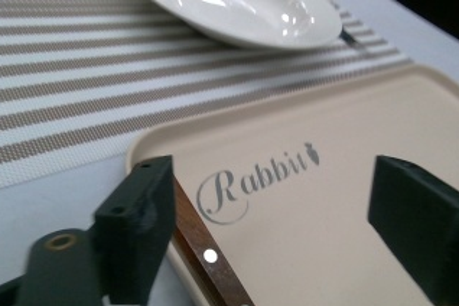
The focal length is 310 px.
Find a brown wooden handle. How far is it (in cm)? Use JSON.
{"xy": [224, 292], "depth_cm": 12.8}
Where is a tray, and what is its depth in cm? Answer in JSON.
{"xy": [273, 156], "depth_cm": 20.8}
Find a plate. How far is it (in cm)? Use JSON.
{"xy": [289, 25], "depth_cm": 33.3}
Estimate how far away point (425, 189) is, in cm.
7.9
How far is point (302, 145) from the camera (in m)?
0.223
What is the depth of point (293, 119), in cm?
24.0
